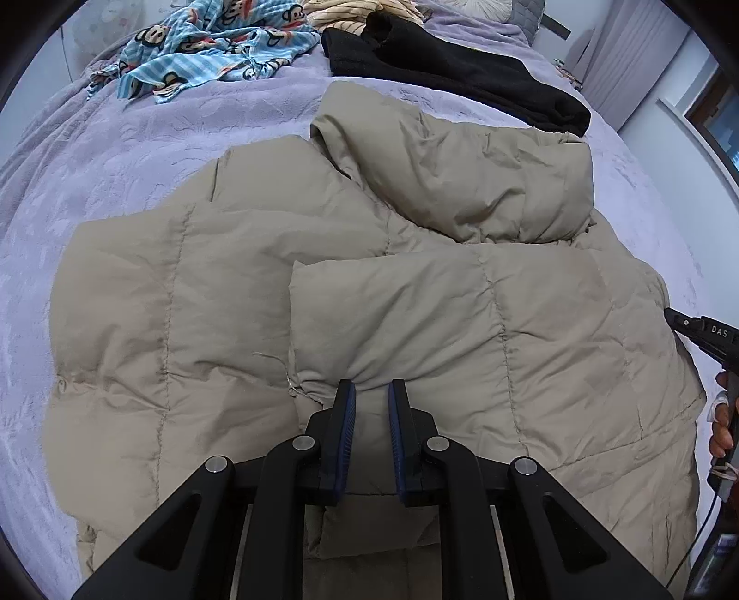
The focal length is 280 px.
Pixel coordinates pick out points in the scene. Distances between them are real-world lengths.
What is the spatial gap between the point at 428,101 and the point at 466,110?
0.054m

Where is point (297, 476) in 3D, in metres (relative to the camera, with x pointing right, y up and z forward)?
(-0.019, -0.043, 0.065)

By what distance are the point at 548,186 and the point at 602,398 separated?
14.6 cm

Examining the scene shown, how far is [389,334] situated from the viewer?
0.363 ft

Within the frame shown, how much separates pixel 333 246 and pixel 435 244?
63 millimetres

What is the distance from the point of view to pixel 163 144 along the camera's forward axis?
0.178m

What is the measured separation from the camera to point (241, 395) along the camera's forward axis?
9.8 cm

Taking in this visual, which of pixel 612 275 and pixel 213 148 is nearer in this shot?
pixel 612 275

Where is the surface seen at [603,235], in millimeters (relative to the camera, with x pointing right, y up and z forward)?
(201, 68, 178)

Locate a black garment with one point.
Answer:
[462, 69]

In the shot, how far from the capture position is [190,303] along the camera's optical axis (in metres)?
0.101

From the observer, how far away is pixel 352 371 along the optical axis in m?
0.107

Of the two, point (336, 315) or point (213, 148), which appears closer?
point (336, 315)

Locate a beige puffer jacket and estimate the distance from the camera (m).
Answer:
(415, 295), 0.115 m

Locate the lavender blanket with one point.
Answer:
(115, 175)

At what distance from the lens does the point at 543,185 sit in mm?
161

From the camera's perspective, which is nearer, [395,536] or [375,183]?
[395,536]

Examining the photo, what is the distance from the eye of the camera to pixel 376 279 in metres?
0.110

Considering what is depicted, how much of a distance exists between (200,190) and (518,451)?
0.207 meters

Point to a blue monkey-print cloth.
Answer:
(208, 50)

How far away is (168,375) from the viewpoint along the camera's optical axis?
93mm
